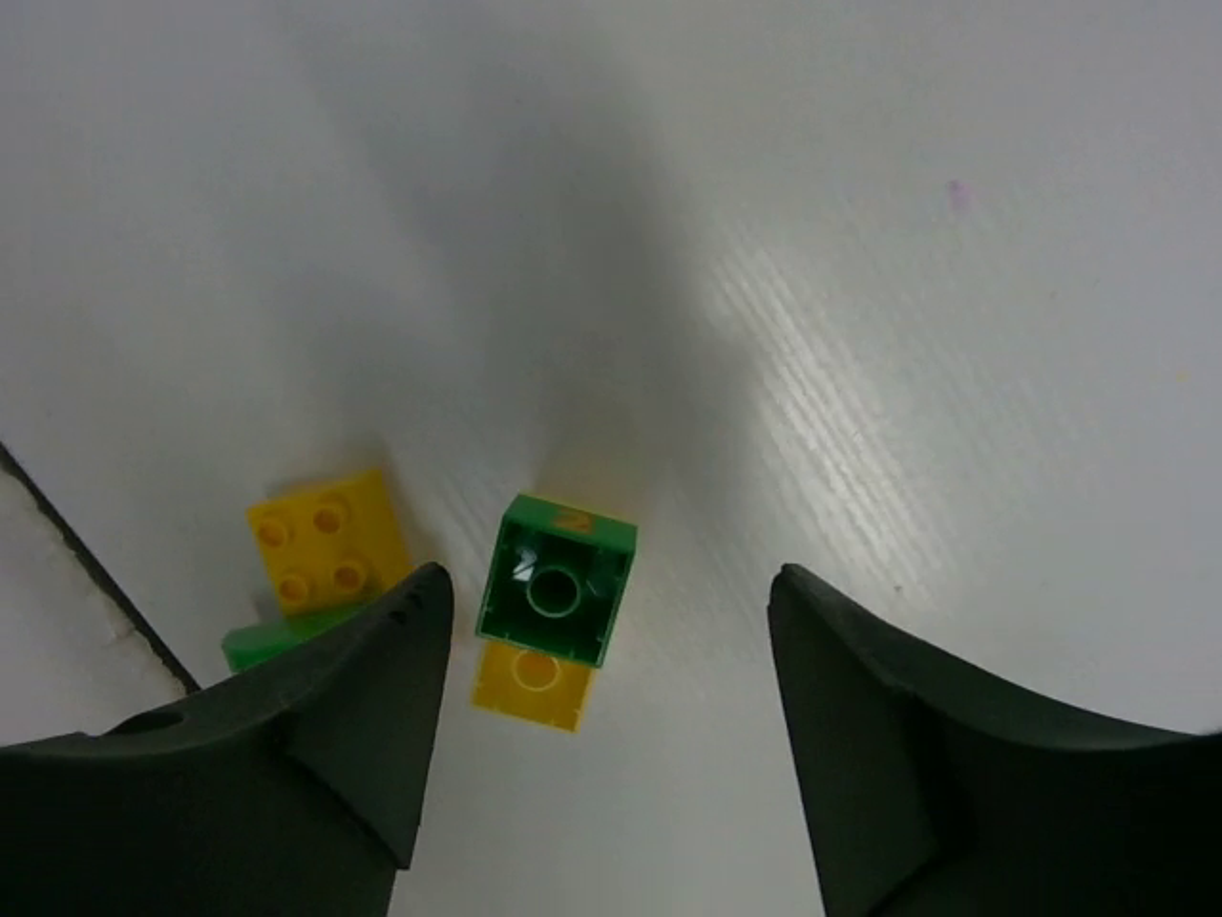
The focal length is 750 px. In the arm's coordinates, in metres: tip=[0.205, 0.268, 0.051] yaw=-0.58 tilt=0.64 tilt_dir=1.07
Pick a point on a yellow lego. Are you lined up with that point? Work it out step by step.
Yellow lego: at (329, 539)
Spot straight below the gripper: (617, 539)
Gap right in the picture ≈ -0.077 m
Gap up in the picture ≈ -0.006 m
Picture right, in the arm's axes = (cos(yaw), sin(yaw)) = (cos(-0.58), sin(-0.58)) = (0.836, -0.548)
Picture up, in the arm's axes = (-sin(yaw), cos(yaw)) = (0.548, 0.836)
Move = gap right × picture right + gap up × picture up = -0.077 × (0.836, -0.548) + (-0.006) × (0.548, 0.836) = (-0.068, 0.037) m
New position = tip + move = (0.205, 0.268) + (-0.068, 0.037) = (0.137, 0.305) m
Distance to move = √((-0.068)² + 0.037²) = 0.077 m
Lined up (within 0.02 m)? 0.077 ≥ 0.02, so no
